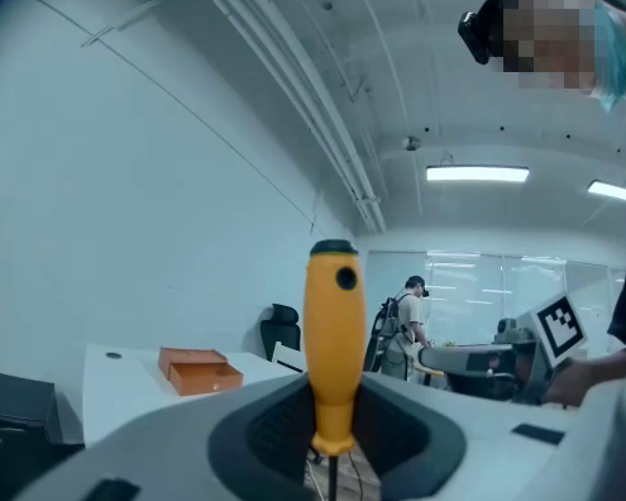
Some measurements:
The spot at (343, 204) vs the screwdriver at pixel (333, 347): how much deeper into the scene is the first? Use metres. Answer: by 2.93 meters
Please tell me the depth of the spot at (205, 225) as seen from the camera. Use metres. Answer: It's 1.20 meters away.
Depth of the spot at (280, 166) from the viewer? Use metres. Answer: Around 1.80 meters.
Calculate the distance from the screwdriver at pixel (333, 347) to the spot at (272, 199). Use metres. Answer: Approximately 1.76 meters.
